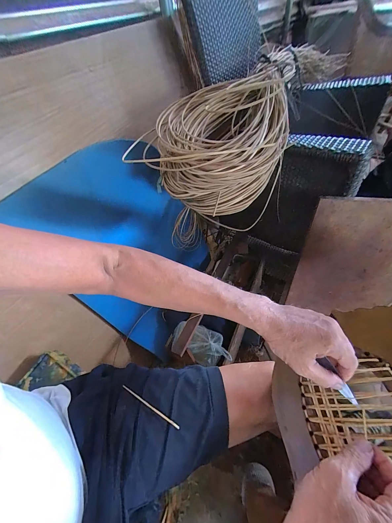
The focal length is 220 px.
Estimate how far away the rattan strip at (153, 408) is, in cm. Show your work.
Endpoints: (122, 386), (179, 429)
Actual size ≈ 12.1 cm
Size in pixels = √((179 − 122)² + (429 − 386)²) = 71 px
Distance from the camera = focal length × actual size ÷ size in pixels = 220 × 12.1 ÷ 71 = 37.5 cm
